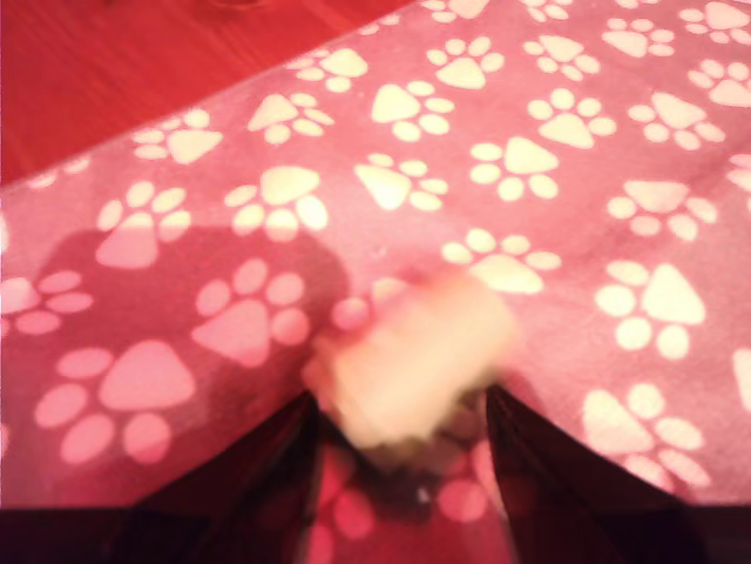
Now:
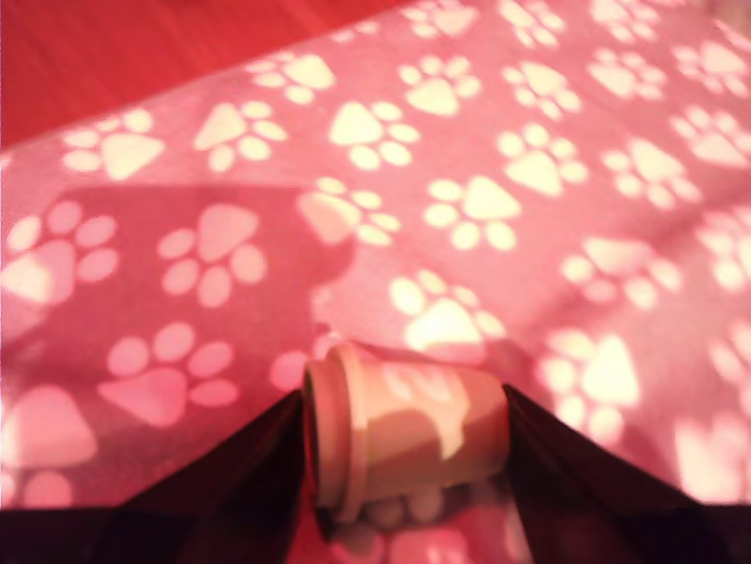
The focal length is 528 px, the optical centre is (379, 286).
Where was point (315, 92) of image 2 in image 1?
[352, 80]
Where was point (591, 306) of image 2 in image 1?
[640, 239]
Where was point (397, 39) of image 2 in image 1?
[420, 27]
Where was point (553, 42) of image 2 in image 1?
[565, 16]
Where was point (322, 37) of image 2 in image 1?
[350, 33]
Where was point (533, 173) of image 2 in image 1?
[565, 130]
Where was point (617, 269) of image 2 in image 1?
[659, 206]
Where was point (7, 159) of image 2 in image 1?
[85, 160]
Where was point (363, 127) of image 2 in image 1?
[401, 105]
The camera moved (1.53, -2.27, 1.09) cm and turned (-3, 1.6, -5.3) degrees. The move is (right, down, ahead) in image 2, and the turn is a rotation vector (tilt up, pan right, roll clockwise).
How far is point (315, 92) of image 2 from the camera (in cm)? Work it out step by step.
Match in image 1: (352, 80)
Lens distortion: small
Without the rotation = (352, 80) rotated by (3, -1.6, 5.3) degrees = (357, 45)
Parallax in y = 45 - 92 = -47 px
Pixels from centre = 45 - 286 = -241 px
Depth = (focal length · move down - pixels from centre · move ahead) / parallax = (528 · (-2.27) - (-241) · 1.09) / (-47) = (-1198.56 - (-262.69)) / (-47) = -935.87 / (-47) = 19.9 cm
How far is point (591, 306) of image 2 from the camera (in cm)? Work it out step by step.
Match in image 1: (640, 239)
Lens distortion: small
Without the rotation = (640, 239) rotated by (3, -1.6, 5.3) degrees = (628, 235)
Parallax in y = 235 - 306 = -71 px
Pixels from centre = 235 - 286 = -51 px
Depth = (focal length · move down - pixels from centre · move ahead) / parallax = (528 · (-2.27) - (-51) · 1.09) / (-71) = (-1198.56 - (-55.59)) / (-71) = -1142.97 / (-71) = 16.1 cm
